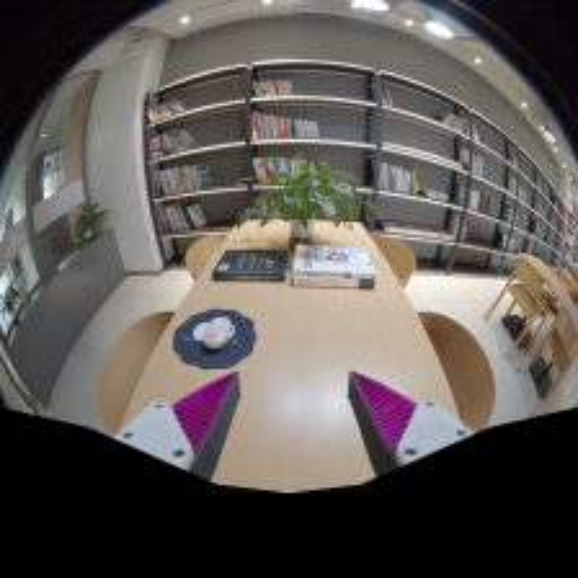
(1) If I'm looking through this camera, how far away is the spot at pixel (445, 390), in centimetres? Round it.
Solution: 37 cm.
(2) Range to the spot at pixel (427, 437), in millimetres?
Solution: 65 mm.
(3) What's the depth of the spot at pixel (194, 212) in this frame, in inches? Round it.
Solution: 84 in.
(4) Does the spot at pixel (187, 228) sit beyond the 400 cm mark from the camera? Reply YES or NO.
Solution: NO.
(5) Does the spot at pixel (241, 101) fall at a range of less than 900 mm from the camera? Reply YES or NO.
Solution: NO.
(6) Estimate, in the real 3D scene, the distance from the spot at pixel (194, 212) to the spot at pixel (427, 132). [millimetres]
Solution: 2663 mm.
